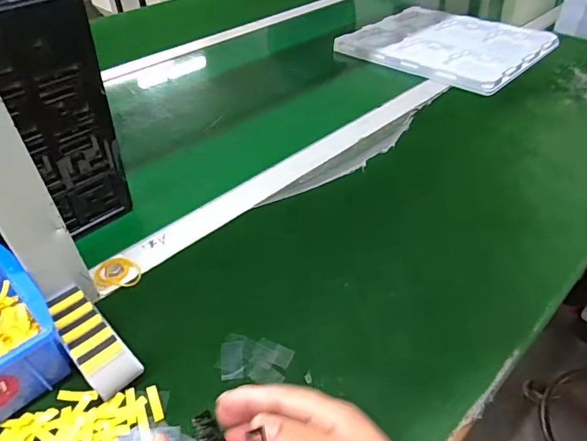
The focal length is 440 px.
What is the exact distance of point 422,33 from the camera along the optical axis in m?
0.84

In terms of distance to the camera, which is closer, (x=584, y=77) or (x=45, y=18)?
(x=45, y=18)

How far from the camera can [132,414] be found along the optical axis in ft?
1.05

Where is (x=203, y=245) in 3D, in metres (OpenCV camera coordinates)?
(-0.093, 0.026, 0.449)

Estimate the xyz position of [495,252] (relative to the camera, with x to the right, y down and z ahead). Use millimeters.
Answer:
(198, 31, 425)

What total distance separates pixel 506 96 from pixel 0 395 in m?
0.71

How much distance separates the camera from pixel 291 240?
439mm

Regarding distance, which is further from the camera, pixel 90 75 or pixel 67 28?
pixel 90 75

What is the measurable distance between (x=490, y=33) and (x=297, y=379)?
0.77 meters

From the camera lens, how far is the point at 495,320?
1.201 feet

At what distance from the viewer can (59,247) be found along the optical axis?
1.151 feet

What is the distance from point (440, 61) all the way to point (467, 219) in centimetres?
38.6

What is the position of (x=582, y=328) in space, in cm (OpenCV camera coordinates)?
(70.9, 26.5, 106.2)

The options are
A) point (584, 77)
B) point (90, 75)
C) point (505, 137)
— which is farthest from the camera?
point (584, 77)

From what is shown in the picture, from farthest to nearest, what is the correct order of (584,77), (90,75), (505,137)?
(584,77) > (505,137) > (90,75)

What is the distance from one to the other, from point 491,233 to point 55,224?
0.40 metres

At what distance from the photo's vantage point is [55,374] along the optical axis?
33.9cm

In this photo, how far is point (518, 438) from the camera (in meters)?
0.93

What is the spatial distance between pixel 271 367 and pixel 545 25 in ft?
2.92

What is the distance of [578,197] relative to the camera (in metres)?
0.46

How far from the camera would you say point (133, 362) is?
33.1 cm

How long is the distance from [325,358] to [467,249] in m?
0.19

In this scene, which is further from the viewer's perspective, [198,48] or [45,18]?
[198,48]
